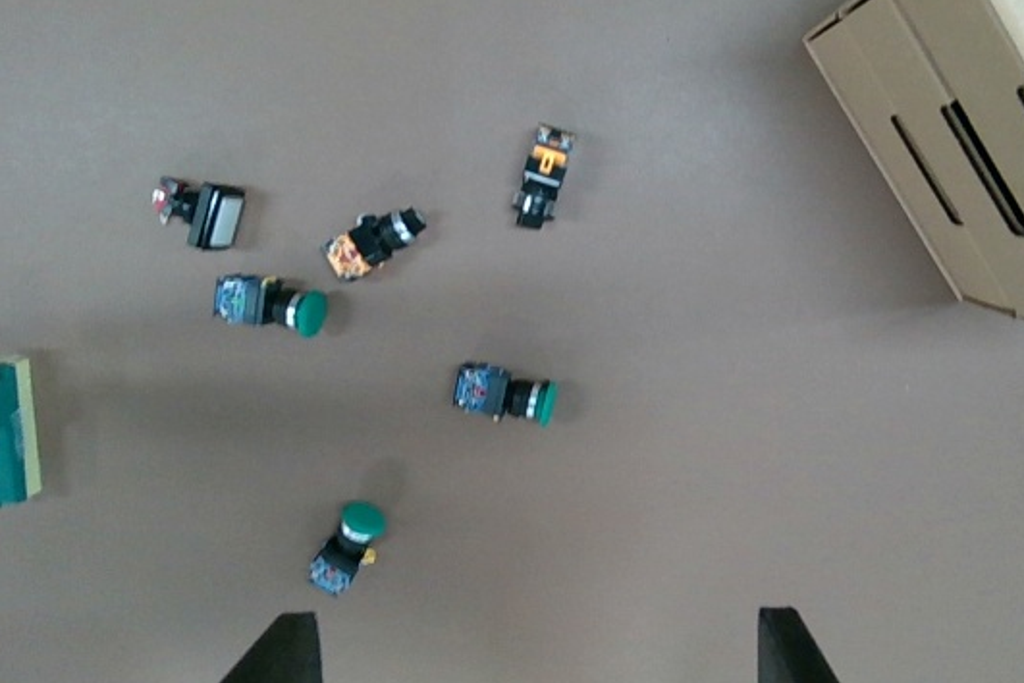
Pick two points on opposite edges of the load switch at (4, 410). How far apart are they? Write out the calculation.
Actual span ≈ 12.4 cm
Edges: (4, 357), (4, 504)
Apparent span = 504 - 357 = 147 px
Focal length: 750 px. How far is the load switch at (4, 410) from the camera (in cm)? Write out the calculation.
Depth = focal length · actual span / apparent span = 750 · 12.4 / 147 = 63.3 cm
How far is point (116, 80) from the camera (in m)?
0.572
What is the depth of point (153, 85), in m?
0.573
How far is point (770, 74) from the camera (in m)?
0.563
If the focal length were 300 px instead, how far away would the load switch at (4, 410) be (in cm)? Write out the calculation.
Depth = focal length · actual span / apparent span = 300 · 12.4 / 147 = 25.3 cm
